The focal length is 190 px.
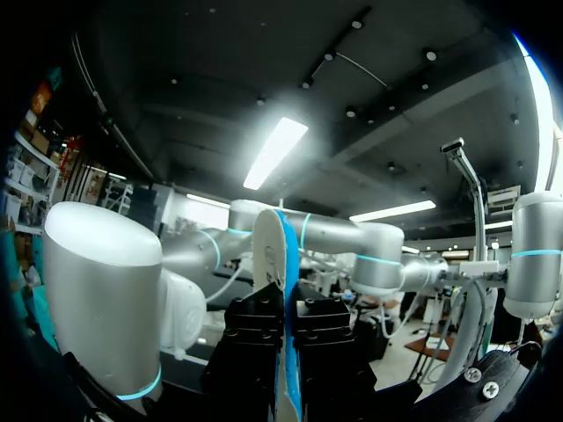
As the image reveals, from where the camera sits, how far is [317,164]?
3.005 m

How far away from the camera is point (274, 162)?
7.108 ft

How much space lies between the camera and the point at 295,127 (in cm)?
159.8

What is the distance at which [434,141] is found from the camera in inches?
71.94

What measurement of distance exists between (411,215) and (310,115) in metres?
3.746

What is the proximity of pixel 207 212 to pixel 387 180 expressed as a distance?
4.426 m

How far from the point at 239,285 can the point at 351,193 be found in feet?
9.614

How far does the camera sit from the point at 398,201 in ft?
12.039

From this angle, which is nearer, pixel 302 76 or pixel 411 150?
pixel 302 76

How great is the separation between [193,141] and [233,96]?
5.114ft

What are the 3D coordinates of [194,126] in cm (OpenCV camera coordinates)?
(-160.4, -156.9, 266.9)

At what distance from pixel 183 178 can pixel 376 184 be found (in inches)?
187.92

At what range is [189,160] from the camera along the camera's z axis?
382.5 centimetres

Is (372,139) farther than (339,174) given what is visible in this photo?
No

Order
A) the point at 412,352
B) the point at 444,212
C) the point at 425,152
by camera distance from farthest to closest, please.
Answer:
the point at 444,212, the point at 425,152, the point at 412,352

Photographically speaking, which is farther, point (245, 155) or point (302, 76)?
point (245, 155)

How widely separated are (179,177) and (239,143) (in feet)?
8.583

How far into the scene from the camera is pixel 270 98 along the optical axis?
200.4 cm

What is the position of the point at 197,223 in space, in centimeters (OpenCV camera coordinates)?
(-241.6, 19.5, 460.4)

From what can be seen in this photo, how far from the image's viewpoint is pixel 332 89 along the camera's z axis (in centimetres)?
170.8

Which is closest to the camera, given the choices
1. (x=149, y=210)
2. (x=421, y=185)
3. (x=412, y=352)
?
(x=149, y=210)

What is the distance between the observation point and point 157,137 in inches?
118.51

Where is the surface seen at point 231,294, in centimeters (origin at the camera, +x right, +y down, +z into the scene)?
(-54.0, 75.6, 164.8)
